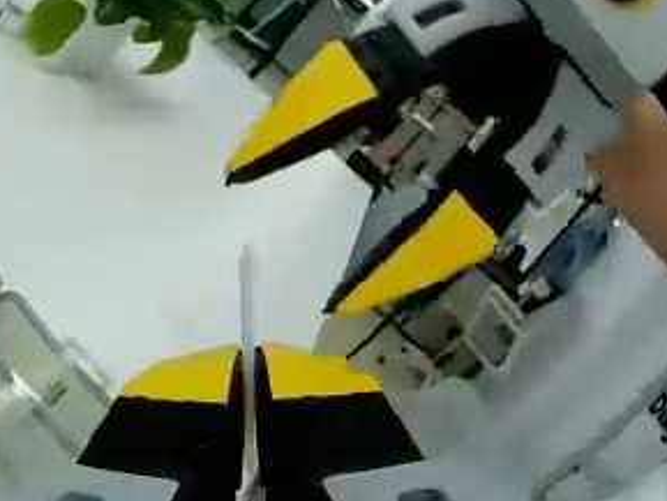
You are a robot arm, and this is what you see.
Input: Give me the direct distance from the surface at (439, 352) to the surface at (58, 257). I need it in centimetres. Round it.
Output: ~280 cm
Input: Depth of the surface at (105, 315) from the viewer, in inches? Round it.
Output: ~13 in
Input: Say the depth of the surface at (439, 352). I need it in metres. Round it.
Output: ~2.92 m
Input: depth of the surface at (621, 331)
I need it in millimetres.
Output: ~1965 mm
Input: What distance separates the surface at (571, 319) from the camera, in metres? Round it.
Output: ~2.36 m
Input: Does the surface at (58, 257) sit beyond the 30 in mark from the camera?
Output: no
